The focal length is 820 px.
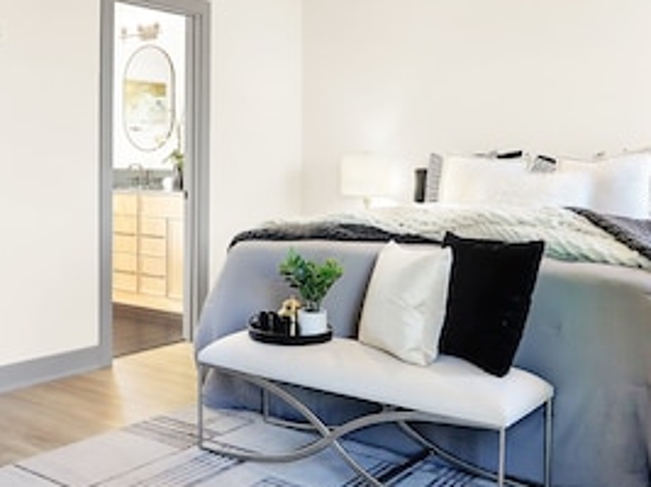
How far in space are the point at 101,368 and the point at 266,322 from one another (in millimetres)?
1733

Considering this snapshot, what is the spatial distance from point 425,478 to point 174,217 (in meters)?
3.05

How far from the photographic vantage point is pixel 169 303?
5715 mm

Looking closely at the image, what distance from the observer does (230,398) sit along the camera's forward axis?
3.76m

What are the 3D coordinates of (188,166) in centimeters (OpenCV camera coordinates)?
(-88, -49, 516)

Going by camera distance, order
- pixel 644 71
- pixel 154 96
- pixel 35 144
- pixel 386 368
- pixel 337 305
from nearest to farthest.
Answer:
pixel 386 368, pixel 337 305, pixel 35 144, pixel 644 71, pixel 154 96

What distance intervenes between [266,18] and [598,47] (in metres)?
2.17

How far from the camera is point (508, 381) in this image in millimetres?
2702

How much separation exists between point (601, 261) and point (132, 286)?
376 cm

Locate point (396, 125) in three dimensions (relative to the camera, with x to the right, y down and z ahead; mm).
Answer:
(472, -822, 5678)

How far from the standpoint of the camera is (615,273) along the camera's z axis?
289 cm

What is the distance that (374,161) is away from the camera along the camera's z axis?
17.9 feet

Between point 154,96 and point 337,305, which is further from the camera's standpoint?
point 154,96

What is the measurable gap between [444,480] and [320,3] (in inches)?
153

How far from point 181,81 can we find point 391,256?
384cm

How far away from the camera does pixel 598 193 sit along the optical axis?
4292 mm

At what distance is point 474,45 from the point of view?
5.33m

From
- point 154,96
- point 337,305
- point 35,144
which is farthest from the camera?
point 154,96

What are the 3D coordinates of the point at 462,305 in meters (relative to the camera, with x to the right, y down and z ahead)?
(0.45, 0.20, 2.88)

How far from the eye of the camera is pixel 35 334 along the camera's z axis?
4.14 metres

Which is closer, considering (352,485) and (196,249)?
(352,485)

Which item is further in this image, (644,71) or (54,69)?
(644,71)

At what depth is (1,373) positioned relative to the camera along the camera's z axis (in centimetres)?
397
